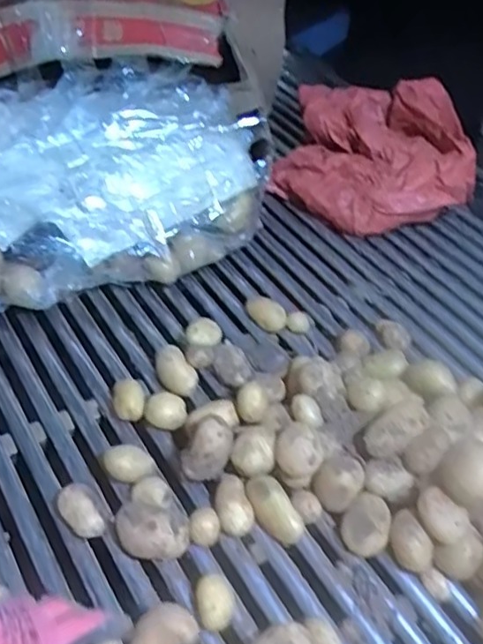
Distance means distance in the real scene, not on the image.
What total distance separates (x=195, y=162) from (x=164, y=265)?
13.6cm

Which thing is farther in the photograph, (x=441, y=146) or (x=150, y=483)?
(x=441, y=146)

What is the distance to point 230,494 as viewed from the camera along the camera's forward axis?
0.562 metres

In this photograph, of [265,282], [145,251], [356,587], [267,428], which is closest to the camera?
[356,587]

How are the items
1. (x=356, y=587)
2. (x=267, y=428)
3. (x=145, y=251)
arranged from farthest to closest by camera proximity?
(x=145, y=251) → (x=267, y=428) → (x=356, y=587)

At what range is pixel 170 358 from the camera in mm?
658

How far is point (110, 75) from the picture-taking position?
0.728 metres

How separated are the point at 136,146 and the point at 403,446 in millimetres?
462

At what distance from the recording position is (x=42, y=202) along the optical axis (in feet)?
2.196

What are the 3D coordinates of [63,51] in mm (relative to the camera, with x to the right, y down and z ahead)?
(-208, -315, 692)

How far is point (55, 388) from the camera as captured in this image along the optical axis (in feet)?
2.173

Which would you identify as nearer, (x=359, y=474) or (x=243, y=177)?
(x=359, y=474)

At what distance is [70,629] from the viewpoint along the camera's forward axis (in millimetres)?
427

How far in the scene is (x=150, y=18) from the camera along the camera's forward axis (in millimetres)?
700

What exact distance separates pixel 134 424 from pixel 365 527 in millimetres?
254

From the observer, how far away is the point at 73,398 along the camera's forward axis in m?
0.657

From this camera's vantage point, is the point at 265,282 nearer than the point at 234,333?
No

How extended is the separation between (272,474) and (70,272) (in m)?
0.328

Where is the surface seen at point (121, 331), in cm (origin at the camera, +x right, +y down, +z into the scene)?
(-15.4, 1.2, 76.0)

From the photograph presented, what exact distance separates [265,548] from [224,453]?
0.311 feet

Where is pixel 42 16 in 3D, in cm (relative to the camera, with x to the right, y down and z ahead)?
(-23.2, -35.7, 69.3)

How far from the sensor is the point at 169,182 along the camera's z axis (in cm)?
73.2

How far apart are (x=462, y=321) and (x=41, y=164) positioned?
579mm
